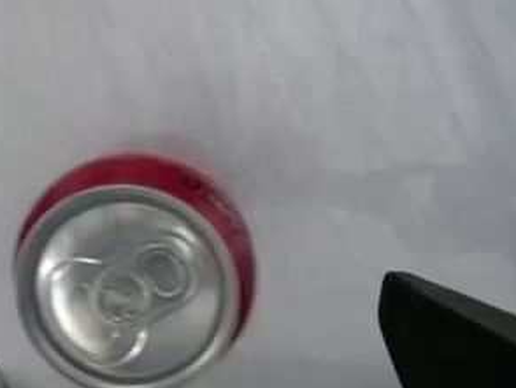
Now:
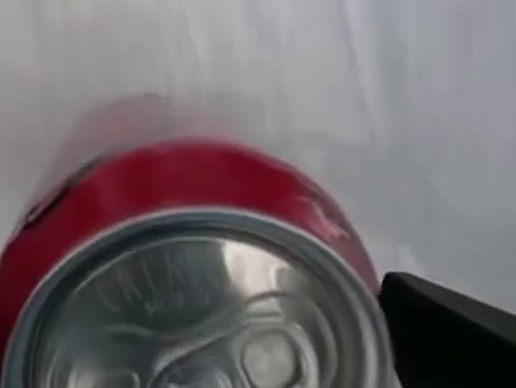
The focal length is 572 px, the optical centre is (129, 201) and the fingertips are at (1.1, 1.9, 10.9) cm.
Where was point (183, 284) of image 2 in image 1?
[119, 230]
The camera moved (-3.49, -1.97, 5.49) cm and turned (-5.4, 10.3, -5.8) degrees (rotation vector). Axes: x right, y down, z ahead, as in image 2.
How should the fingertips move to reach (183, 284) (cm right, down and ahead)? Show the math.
Match in image 1: (119, 230)
Lens distortion: small
Without the rotation = (119, 230) rotated by (5.4, -10.3, 5.8) degrees = (15, 170)
Shift in x = 15 - 183 = -168 px
Pixels from centre = 15 - 129 = -114 px
Depth = (focal length · move right - pixels from centre · move ahead) / shift = (572 · (-3.49) - (-114) · 5.49) / (-168) = (-1996.28 - (-625.86)) / (-168) = -1370.42 / (-168) = 8.2 cm
Right of the camera = (x - centre x) · depth / focal length = (183 - 129) · 8.2 / 572 = 0.8 cm
Down from the camera = (y - centre y) · depth / focal length = (284 - 201) · 8.2 / 572 = 1.2 cm
Offset = (right, down, depth) - fingertips = (0.8, 1.2, 8.2) - (1.1, 1.9, 10.9) = (-0.3, -0.7, -2.7) cm
Would closing now pinch that exact spot? maybe
